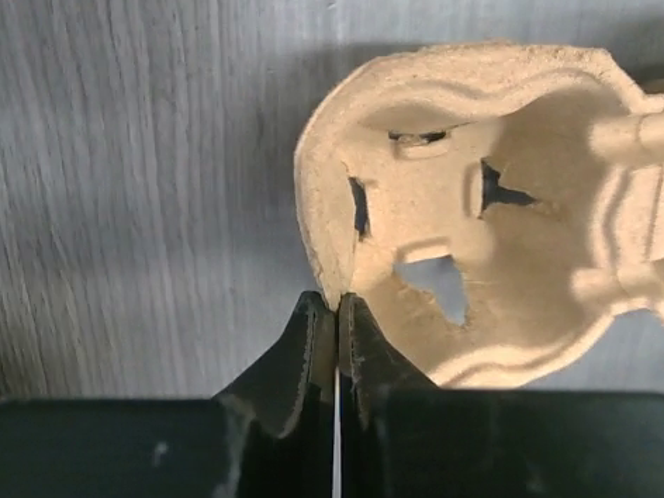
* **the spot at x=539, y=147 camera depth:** 16.7 cm
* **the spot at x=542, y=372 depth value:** 16.8 cm
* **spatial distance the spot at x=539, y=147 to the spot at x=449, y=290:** 6.7 cm
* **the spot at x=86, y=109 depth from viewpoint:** 15.4 cm
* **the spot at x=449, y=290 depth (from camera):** 21.0 cm
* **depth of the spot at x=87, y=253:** 17.2 cm
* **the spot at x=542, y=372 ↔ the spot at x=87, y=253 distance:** 14.4 cm
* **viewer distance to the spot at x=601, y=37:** 18.1 cm
